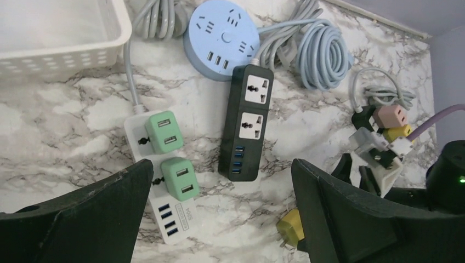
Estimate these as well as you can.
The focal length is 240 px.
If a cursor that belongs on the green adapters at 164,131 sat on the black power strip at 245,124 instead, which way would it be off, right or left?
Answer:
Right.
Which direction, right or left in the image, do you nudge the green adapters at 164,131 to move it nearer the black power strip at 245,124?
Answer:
Right.
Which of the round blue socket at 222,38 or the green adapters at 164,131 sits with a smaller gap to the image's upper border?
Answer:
The round blue socket.
